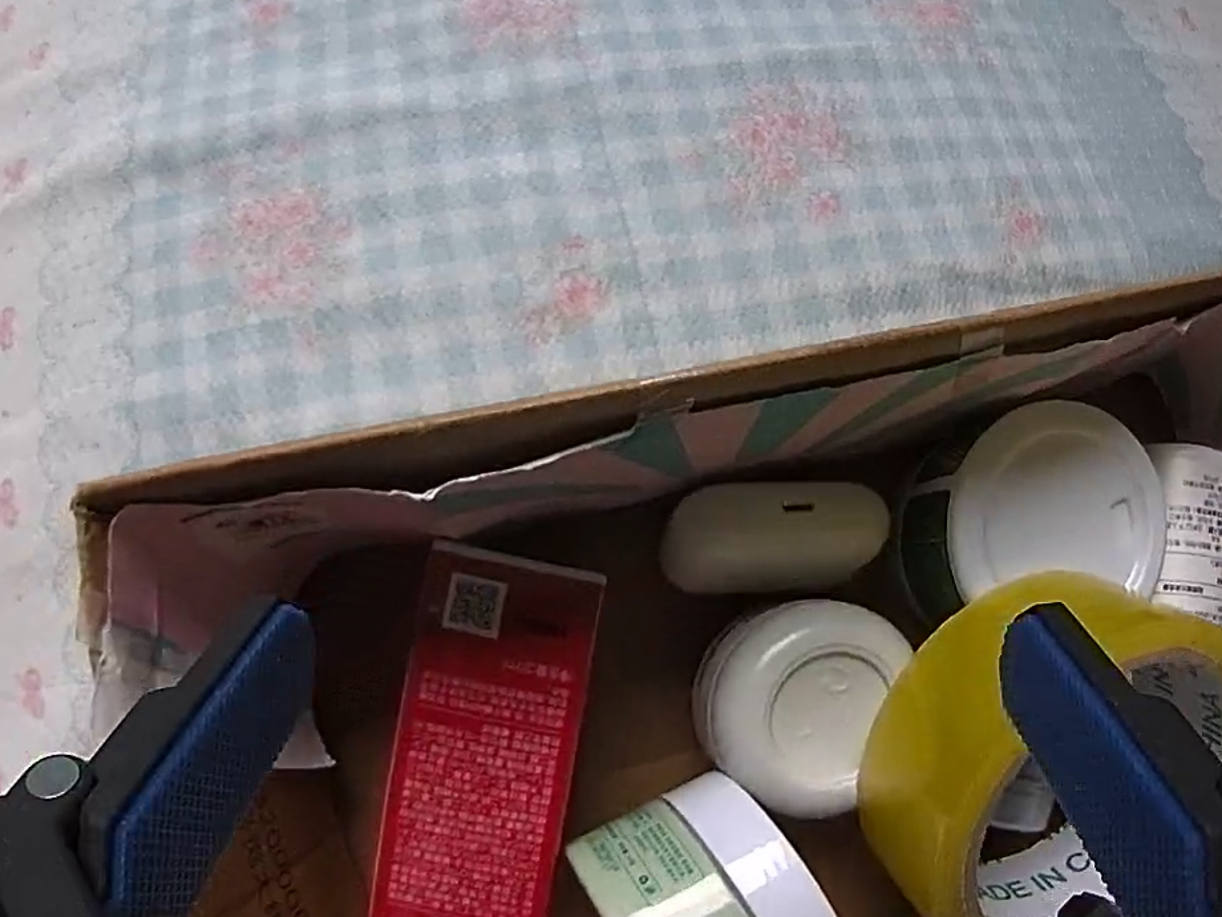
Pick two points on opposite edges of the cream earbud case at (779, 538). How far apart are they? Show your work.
True span ~ 5.7 cm
Opposite edges: (662, 538), (887, 538)
Span in pixels = 887 - 662 = 225 px
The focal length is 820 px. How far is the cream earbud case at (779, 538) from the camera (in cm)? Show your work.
Distance from the camera = focal length * true span / span in pixels = 820 * 5.7 / 225 = 20.8 cm
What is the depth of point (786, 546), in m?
0.196
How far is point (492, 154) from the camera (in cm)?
25.0
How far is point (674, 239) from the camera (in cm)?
25.0
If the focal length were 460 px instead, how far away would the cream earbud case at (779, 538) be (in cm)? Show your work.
Distance from the camera = focal length * true span / span in pixels = 460 * 5.7 / 225 = 11.7 cm
